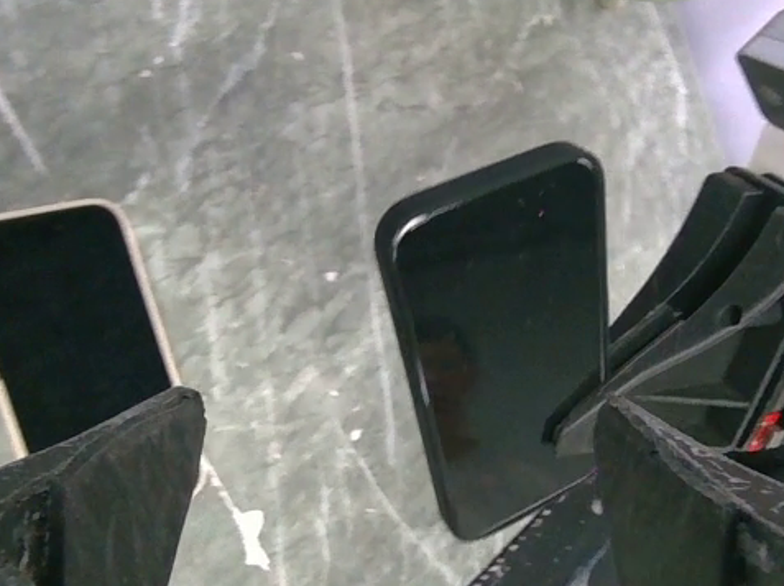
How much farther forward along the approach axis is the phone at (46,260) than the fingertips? 0.137 m forward.
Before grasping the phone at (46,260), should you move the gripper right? No
